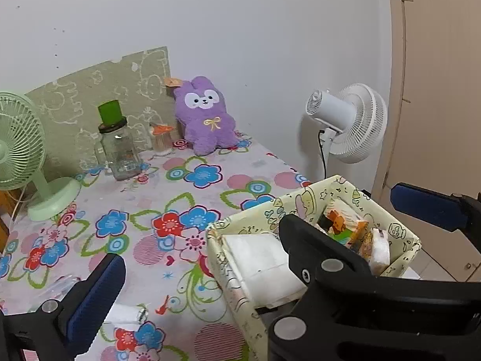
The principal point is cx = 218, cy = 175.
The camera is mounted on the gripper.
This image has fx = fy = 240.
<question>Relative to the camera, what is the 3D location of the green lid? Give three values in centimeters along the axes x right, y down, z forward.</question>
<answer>-25.0, -16.7, 47.7</answer>
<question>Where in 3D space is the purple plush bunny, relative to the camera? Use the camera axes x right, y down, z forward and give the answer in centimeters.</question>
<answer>-5.9, -20.7, 58.4</answer>
